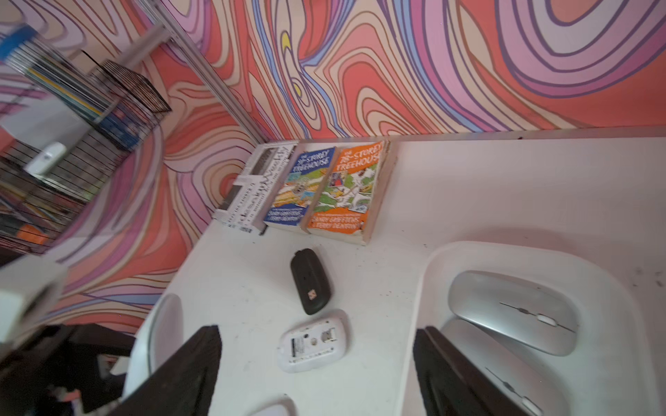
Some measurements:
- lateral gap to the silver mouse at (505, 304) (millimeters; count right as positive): +210
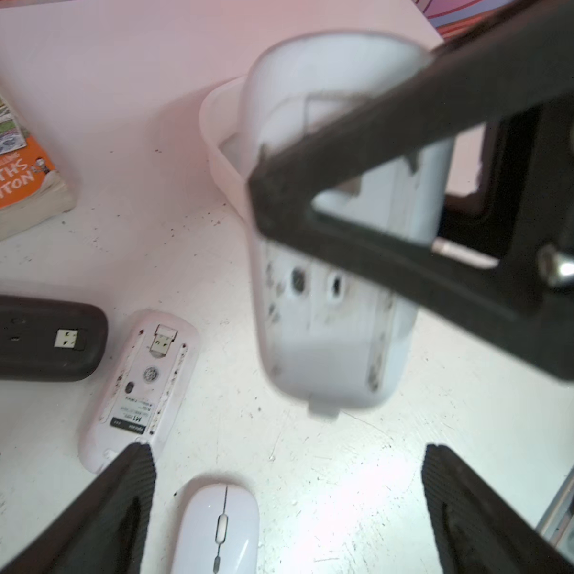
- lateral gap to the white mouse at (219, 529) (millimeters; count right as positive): -55
